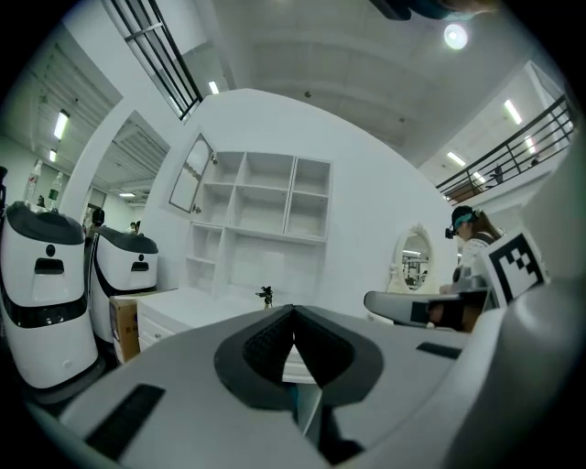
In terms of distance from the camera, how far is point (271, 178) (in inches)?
45.67

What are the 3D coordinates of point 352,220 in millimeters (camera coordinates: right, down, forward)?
(516, -135, 1101)

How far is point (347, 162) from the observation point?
1.204 m

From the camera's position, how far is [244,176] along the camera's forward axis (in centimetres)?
102.6

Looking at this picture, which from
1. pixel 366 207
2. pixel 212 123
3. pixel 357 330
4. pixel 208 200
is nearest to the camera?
pixel 357 330

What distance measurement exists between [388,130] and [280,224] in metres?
4.908

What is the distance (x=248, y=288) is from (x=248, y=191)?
74.3 centimetres

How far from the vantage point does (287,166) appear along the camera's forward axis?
1.070 metres

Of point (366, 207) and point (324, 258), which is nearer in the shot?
point (324, 258)

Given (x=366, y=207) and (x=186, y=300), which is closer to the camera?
(x=186, y=300)

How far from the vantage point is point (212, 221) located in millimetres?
1092

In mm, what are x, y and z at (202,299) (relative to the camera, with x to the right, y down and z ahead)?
(-580, 411, 768)

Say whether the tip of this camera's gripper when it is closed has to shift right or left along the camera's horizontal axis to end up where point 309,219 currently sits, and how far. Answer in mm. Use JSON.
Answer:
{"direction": "right", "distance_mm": 140}

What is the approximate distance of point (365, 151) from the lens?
1239mm

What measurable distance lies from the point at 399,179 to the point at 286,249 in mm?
1395

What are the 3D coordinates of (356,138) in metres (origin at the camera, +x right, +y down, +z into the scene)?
(0.726, -1.093, 1.272)

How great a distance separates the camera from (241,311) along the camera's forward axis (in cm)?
72.3

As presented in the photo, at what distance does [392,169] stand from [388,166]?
5.6 cm

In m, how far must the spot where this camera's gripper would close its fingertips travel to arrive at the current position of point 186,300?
0.903

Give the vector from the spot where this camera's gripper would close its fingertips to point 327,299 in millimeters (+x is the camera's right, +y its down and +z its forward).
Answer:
(267, 437, 880)

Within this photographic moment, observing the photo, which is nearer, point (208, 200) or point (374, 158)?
point (208, 200)

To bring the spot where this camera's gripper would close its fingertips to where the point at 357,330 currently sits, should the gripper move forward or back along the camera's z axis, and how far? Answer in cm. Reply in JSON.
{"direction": "back", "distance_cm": 4.8}

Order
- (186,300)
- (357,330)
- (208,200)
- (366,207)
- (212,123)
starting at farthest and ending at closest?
(212,123) > (366,207) > (208,200) > (186,300) > (357,330)

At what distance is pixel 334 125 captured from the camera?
130.4 centimetres

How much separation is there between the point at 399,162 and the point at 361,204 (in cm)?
85.1

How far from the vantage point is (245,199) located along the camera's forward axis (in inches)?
44.07

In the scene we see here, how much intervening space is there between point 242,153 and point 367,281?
144.5cm
